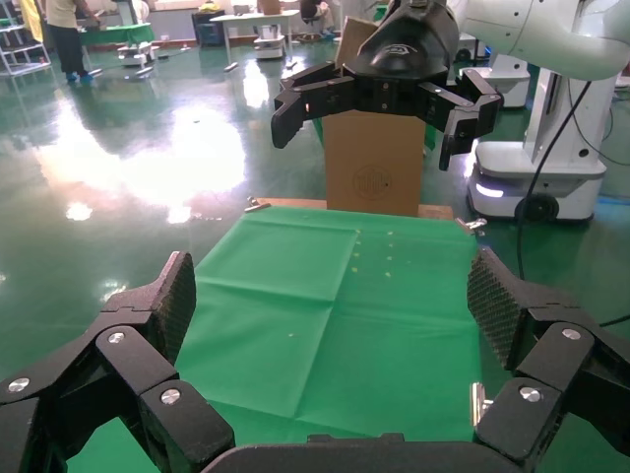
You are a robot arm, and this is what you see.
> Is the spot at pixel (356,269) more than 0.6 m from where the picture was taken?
yes
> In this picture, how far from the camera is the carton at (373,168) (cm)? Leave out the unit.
156.3
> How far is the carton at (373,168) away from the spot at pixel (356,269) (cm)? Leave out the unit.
70.5
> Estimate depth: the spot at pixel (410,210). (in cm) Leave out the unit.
164.5
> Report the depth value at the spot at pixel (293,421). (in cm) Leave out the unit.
62.7
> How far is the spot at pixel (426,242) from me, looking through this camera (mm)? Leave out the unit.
1046
